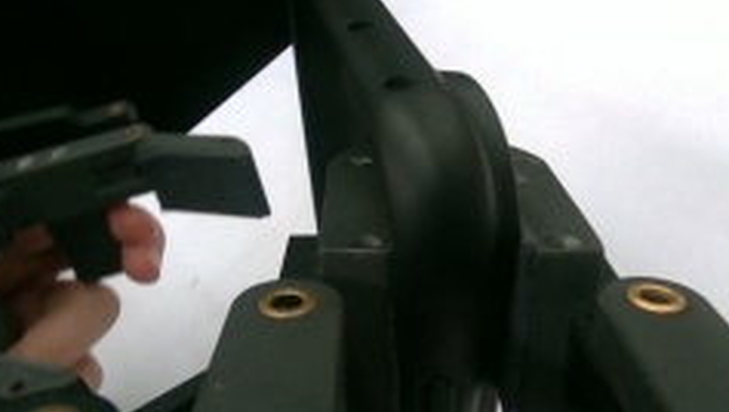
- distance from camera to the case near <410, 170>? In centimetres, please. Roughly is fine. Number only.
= 8
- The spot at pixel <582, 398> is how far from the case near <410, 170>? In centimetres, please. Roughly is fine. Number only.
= 3
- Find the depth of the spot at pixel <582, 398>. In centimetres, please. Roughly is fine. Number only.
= 8
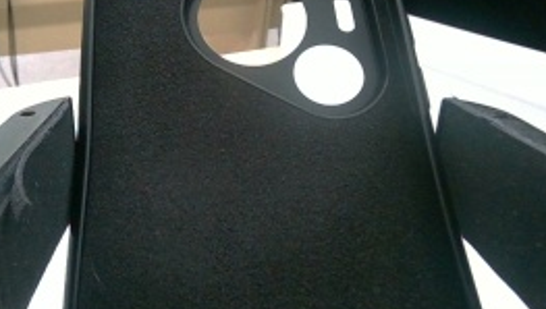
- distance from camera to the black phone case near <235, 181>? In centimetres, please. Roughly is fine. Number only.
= 9
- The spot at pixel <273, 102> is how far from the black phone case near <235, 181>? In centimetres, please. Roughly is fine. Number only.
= 2
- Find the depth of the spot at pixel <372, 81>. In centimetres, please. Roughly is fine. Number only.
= 10
